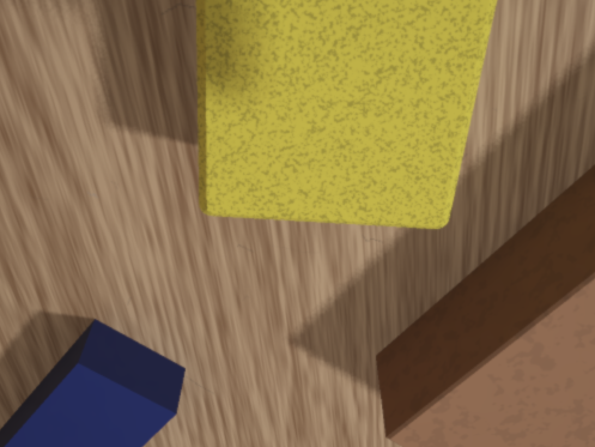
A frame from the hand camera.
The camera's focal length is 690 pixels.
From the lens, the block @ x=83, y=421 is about 0.21m away.
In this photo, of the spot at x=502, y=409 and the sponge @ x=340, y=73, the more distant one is the spot at x=502, y=409.
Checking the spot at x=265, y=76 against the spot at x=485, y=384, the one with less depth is the spot at x=265, y=76.
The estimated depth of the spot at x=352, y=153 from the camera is 0.15m.
